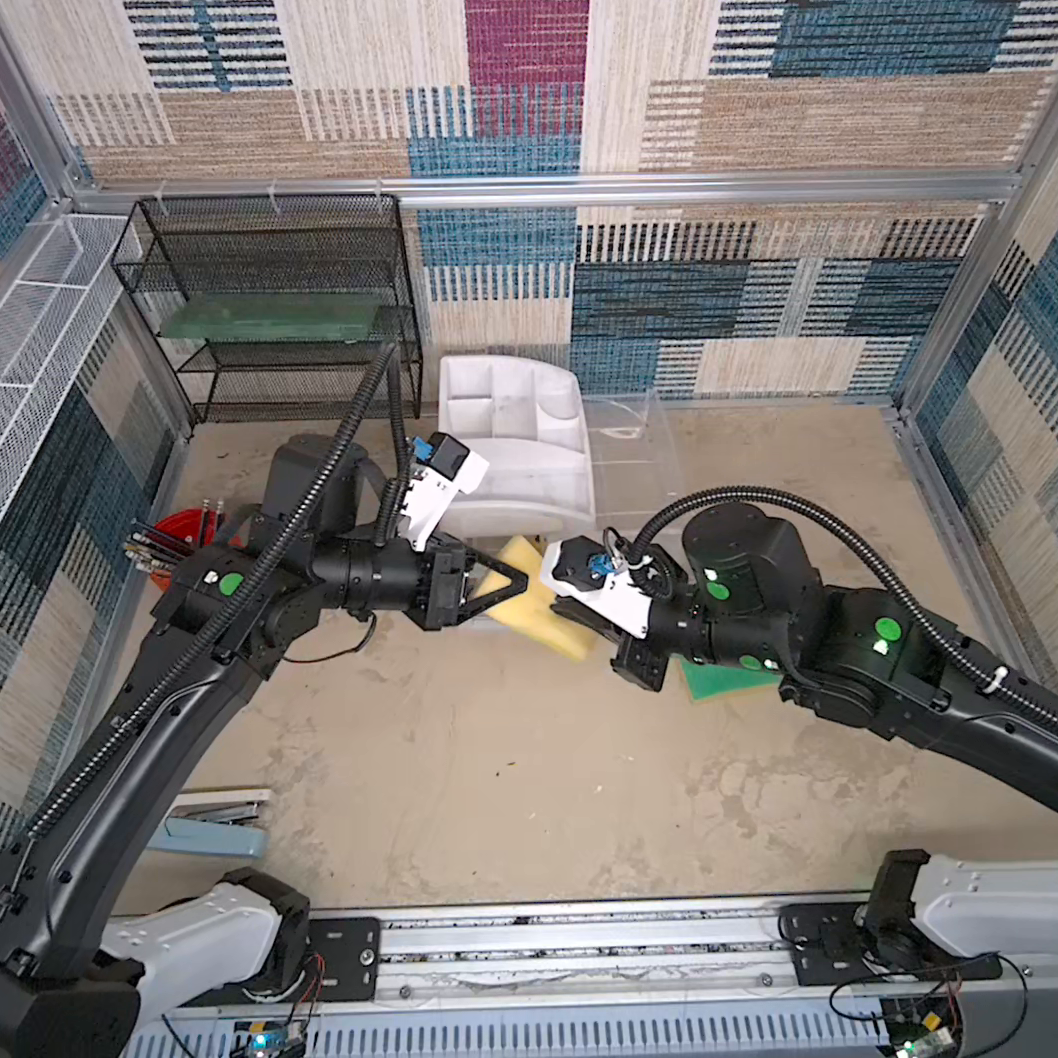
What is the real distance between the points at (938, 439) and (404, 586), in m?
0.99
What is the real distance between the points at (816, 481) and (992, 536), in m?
0.25
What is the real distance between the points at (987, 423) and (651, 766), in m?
0.69
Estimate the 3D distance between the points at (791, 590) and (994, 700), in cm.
12.6
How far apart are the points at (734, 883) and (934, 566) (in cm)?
53.0
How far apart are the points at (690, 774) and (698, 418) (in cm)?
57.0
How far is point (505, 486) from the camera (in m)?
0.88
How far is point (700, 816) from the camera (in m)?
0.84
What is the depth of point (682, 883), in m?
0.80
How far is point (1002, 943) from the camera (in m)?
0.58
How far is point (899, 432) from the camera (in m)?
1.22
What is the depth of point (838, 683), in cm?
46.4
